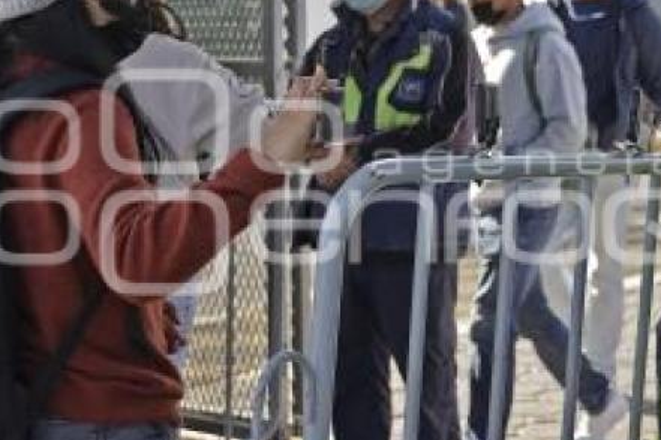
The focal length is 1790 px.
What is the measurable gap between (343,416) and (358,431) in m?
0.07

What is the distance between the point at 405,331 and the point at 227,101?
3.94ft

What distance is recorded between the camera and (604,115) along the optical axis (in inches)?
280

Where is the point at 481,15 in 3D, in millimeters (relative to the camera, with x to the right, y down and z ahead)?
(551, -745, 6486)

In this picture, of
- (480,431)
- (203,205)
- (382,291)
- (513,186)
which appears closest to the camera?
(203,205)

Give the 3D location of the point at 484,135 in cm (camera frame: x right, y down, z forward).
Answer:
(52, -29, 604)

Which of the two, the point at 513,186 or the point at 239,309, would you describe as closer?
the point at 513,186

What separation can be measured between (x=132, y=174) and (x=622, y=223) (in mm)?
4719

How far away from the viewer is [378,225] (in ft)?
17.6

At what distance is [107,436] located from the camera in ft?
9.75

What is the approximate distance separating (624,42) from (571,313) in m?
3.39

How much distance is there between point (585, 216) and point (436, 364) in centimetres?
174

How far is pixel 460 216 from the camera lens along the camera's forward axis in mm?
5762

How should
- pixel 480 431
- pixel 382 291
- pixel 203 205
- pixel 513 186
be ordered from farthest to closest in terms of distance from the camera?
pixel 480 431
pixel 382 291
pixel 513 186
pixel 203 205

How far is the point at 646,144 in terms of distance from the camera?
23.9 feet

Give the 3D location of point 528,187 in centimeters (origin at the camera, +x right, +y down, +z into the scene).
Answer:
(65, -11, 585)

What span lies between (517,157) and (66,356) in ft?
3.58

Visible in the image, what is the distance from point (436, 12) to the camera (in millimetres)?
5490

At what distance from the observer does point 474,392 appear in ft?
20.9

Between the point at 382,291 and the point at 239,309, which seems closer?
the point at 382,291

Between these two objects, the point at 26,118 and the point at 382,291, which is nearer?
the point at 26,118

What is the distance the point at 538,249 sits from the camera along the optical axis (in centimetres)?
650

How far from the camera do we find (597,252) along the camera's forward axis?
7327 mm
